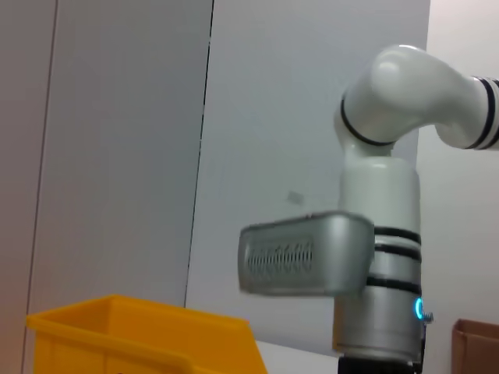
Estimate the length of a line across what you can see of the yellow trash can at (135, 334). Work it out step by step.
Actual span ≈ 22.0 cm
Opposite edges: (36, 334), (252, 334)
Span in the image = 252 - 36 = 216 px
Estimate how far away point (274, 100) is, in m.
0.898
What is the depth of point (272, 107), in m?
0.899
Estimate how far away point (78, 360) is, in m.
0.451
